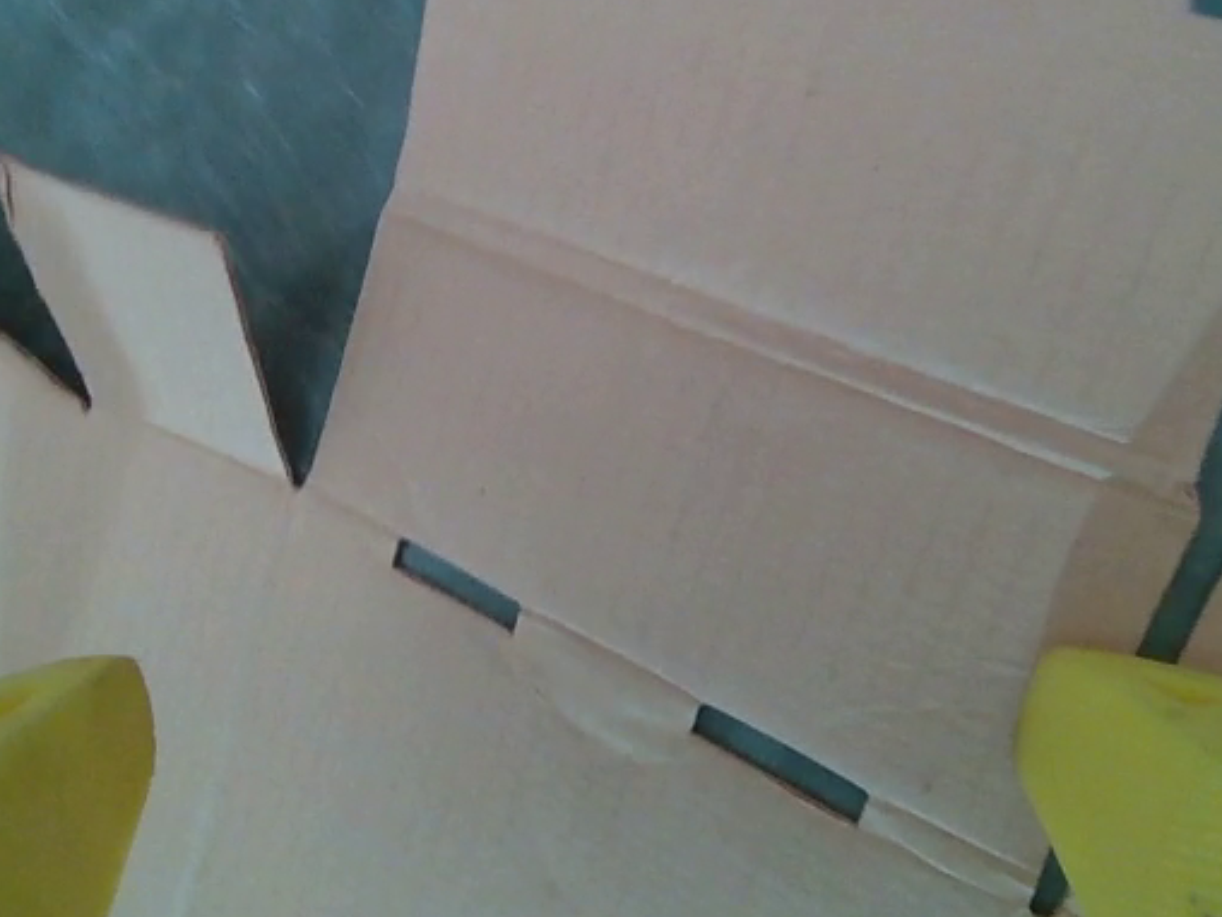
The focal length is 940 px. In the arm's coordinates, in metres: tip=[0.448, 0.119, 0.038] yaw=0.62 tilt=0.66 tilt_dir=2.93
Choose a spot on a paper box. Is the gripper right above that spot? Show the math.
Paper box: at (819, 297)
Where the gripper would land: (665, 640)
Gap right in the picture: about 0.018 m
Gap up in the picture: about 0.040 m
Picture right, in the arm's axes = (cos(yaw), sin(yaw)) = (cos(0.62), sin(0.62)) = (0.814, 0.581)
Picture up, in the arm's axes = (-sin(yaw), cos(yaw)) = (-0.581, 0.814)
Move = gap right * picture right + gap up * picture up = 0.018 * (0.814, 0.581) + 0.040 * (-0.581, 0.814) = (-0.009, 0.043) m
Goal = tip + move = (0.448, 0.119) + (-0.009, 0.043) = (0.439, 0.162) m
Distance to move = sqrt((-0.009)^2 + 0.043^2) = 0.044 m
Lined up (within 0.02 m)? 0.044 >= 0.02, so no
